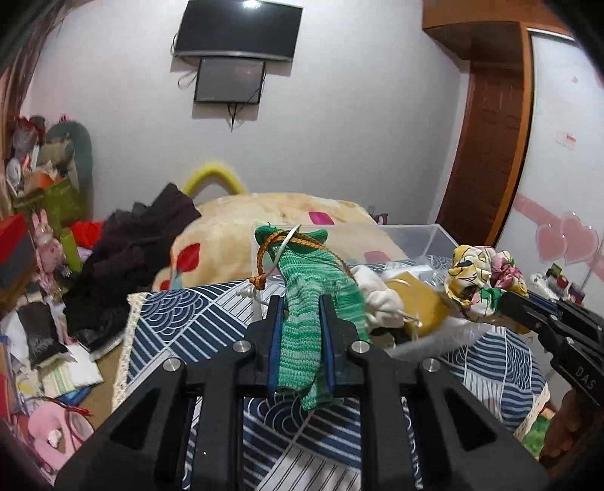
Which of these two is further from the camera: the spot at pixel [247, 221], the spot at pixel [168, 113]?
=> spot at pixel [168, 113]
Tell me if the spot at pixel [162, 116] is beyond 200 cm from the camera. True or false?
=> false
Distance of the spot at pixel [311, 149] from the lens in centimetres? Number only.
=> 150.8
